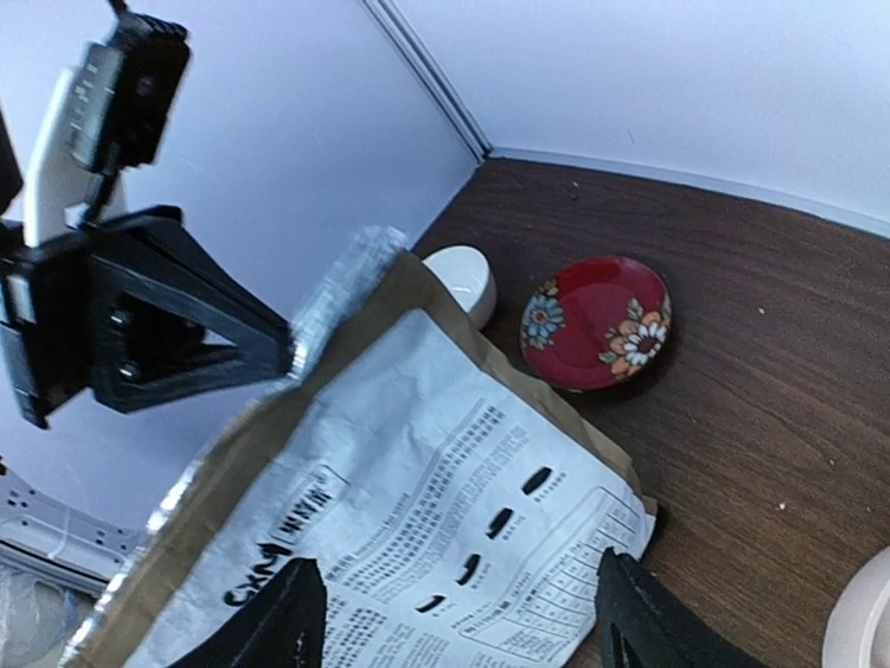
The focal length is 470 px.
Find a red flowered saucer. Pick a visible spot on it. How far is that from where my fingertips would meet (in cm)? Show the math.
Where the fingertips would meet: at (459, 583), depth ≈ 9.2 cm
Red flowered saucer: at (598, 320), depth ≈ 45.9 cm
Forward = object depth - fingertip depth = 45.9 - 9.2 = 36.7 cm
Right of the fingertips ≈ 14.5 cm
Down from the fingertips ≈ -6.5 cm
Total distance = √(forward² + right² + down²) = √(36.7² + 14.5² + (-6.5)²) = 40.0 cm
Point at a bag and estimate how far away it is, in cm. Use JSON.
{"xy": [455, 501], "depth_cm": 20.4}
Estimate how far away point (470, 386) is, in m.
0.199
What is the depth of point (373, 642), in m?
0.201
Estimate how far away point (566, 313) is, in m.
0.483
